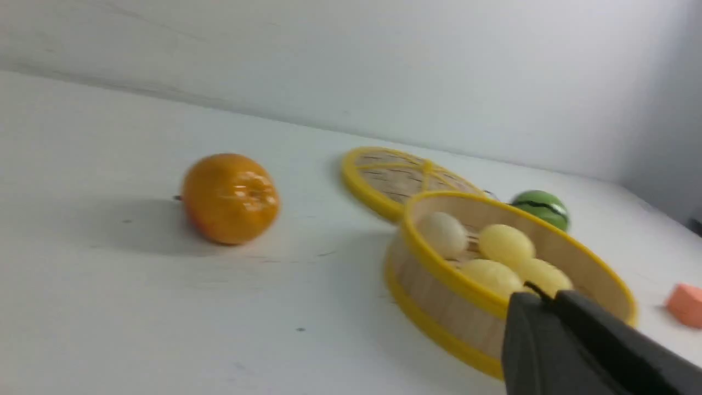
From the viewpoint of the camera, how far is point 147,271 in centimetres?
37.2

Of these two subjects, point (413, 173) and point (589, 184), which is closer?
point (413, 173)

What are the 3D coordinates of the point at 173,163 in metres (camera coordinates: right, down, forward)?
(-0.192, -0.043, 0.530)

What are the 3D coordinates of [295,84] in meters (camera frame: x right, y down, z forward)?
(-0.086, -0.178, 0.740)

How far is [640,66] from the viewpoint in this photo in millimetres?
946

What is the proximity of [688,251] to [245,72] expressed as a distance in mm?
757

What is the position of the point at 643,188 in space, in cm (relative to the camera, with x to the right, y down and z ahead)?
(66.0, -3.4, 113.6)

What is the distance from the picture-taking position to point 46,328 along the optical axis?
30.0 centimetres

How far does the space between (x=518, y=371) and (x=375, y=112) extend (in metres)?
0.732

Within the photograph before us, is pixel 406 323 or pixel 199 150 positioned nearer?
pixel 406 323

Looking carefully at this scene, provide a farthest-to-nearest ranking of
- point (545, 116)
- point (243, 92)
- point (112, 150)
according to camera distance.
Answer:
point (545, 116) > point (243, 92) > point (112, 150)

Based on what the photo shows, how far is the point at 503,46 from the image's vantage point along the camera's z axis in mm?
828

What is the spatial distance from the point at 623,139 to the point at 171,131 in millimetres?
899

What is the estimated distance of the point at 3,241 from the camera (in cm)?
35.1

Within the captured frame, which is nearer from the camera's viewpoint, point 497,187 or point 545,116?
point 497,187

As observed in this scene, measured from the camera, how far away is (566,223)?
1.985ft

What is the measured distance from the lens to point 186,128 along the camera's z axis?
61.9cm

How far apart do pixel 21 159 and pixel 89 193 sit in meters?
0.073

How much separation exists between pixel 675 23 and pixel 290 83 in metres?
0.726

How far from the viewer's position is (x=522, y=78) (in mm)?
875

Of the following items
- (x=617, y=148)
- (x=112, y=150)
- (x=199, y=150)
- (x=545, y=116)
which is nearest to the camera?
(x=112, y=150)

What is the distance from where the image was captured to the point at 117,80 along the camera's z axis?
646mm

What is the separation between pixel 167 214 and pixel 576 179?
831 mm
